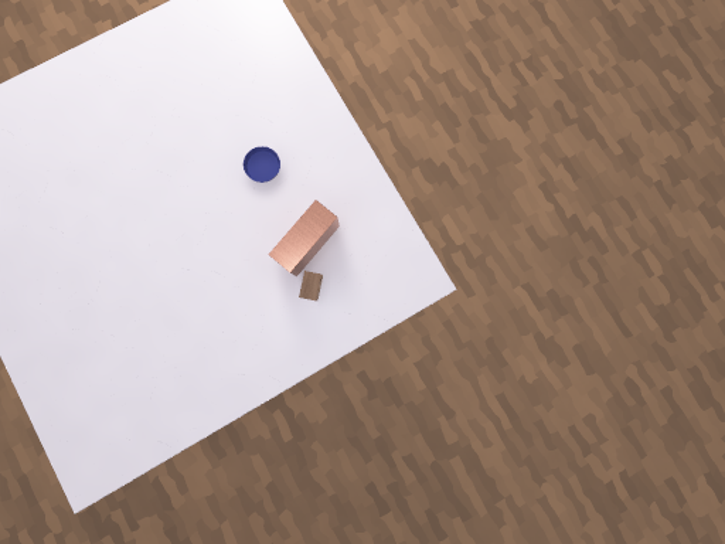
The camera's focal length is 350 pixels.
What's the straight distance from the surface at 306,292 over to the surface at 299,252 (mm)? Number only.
108

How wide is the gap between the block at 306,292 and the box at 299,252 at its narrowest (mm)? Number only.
13

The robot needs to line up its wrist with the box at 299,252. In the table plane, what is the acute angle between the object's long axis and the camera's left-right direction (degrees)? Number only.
51

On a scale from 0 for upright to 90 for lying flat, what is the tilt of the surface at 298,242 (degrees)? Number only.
90

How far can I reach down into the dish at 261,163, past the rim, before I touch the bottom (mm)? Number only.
14

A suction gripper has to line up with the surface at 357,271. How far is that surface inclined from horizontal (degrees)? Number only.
0

